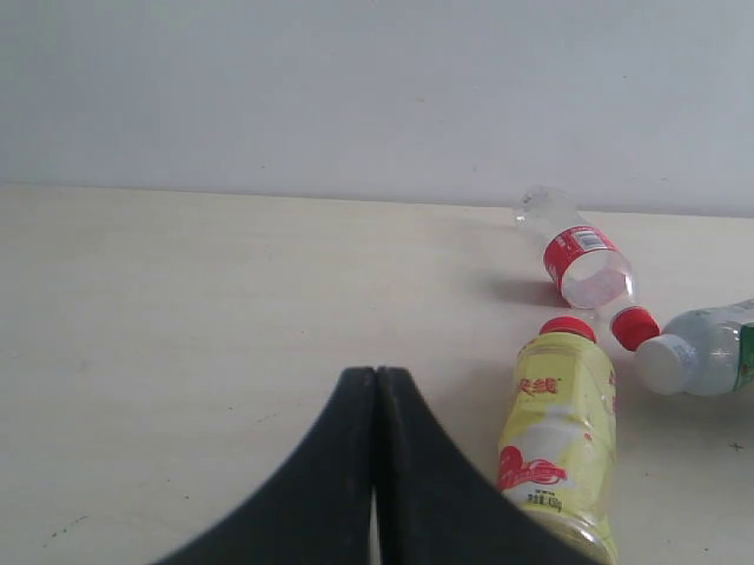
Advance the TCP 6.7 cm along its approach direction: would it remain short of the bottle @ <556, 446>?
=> Yes
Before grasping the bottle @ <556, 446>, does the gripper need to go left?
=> No
